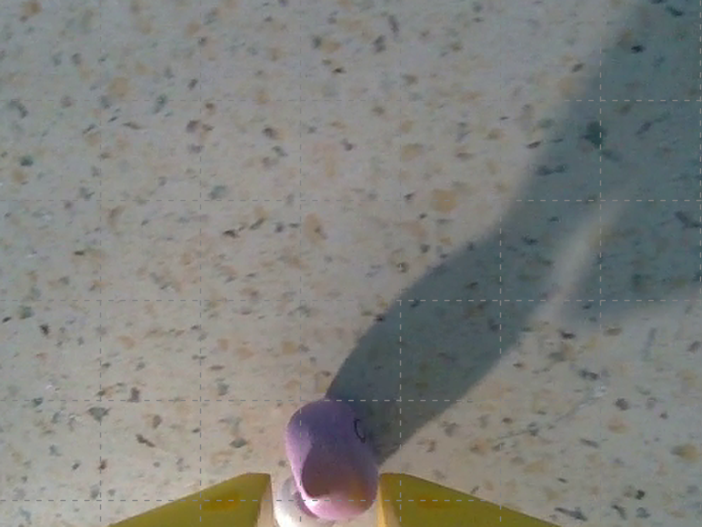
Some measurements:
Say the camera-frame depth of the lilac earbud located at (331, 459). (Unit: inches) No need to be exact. 4 inches
